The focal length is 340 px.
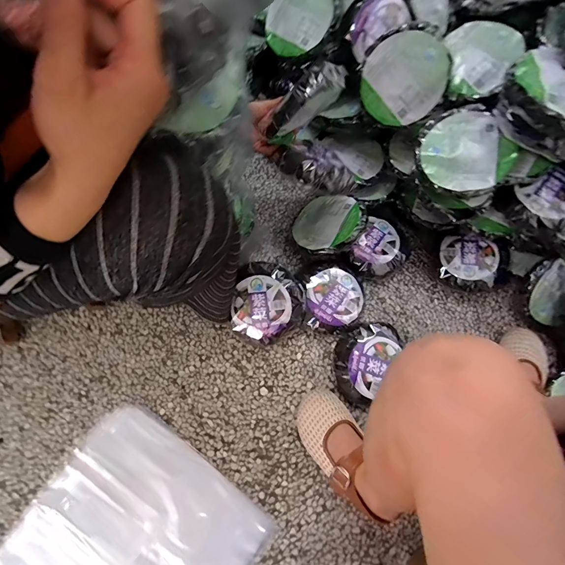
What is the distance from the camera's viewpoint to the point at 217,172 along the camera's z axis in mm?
466

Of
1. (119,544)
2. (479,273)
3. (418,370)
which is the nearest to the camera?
(418,370)

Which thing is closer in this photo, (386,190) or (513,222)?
(513,222)

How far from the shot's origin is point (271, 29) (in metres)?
0.721

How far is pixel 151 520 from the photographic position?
1.907 ft

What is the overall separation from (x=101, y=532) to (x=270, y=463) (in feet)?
0.989

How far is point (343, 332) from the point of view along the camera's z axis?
69.3 cm

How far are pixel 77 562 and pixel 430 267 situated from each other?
876 mm

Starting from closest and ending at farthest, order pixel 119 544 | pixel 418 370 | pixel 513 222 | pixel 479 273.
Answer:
pixel 418 370, pixel 119 544, pixel 513 222, pixel 479 273

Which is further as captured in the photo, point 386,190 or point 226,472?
point 386,190

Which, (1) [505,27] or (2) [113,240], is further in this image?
(1) [505,27]

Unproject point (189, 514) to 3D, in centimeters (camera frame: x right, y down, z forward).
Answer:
(-16.4, 40.9, 59.2)

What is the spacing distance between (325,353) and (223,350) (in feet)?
0.694

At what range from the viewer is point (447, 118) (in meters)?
0.605

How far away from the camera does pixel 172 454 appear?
0.624 meters

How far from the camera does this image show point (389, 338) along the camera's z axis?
673 mm

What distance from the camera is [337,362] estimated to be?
2.195 ft

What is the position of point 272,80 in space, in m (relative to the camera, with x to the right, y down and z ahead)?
(-0.024, -0.488, 0.810)

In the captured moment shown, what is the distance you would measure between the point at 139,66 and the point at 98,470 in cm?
66.8

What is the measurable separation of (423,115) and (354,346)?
468mm

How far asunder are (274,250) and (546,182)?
1.783ft

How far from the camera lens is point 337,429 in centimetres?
60.8

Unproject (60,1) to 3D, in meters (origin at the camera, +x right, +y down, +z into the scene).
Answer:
(-0.119, -0.151, 0.180)
